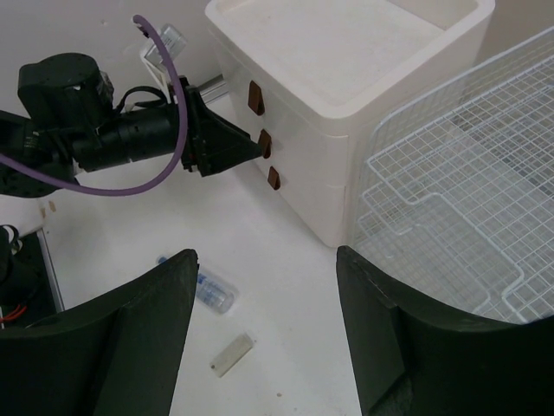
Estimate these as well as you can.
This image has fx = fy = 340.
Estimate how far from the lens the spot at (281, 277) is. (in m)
Roughly 0.488 m
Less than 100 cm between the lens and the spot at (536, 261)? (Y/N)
Y
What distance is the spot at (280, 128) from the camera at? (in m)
Roughly 0.393 m
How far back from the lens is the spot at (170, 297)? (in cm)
Roughly 11.1 cm
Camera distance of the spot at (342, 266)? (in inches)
Roughly 5.3 in
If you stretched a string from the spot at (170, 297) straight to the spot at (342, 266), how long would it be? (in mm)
Roughly 64 mm
